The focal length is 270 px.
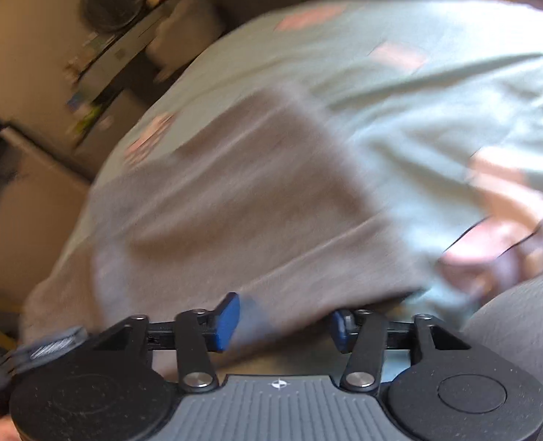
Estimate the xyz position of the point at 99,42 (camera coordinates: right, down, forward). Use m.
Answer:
(-1.075, -1.129, 1.200)

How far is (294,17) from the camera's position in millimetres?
485

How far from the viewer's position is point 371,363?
0.061 metres

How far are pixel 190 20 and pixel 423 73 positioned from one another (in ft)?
4.465

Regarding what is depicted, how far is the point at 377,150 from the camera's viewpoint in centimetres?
20.9

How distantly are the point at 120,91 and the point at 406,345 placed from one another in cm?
161.8

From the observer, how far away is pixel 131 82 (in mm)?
1291

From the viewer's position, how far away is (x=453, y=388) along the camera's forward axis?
0.044 metres

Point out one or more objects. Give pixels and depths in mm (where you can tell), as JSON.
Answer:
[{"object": "pants", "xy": [246, 191]}, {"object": "round mirror", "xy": [110, 7]}, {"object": "sheet", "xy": [440, 95], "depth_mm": 204}]

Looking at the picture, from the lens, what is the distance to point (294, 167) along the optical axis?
20.9 cm

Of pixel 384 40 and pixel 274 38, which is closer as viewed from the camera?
pixel 384 40

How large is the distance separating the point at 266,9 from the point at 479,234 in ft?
5.363

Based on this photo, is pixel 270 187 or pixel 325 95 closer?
pixel 270 187

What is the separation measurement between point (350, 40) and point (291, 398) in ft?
1.397

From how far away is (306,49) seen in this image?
0.367 m

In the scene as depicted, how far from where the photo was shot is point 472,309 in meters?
0.118

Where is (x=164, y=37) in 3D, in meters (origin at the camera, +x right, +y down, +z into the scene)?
(-0.542, -0.932, 1.095)

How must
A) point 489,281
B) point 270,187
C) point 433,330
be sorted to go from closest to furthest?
point 433,330 → point 489,281 → point 270,187
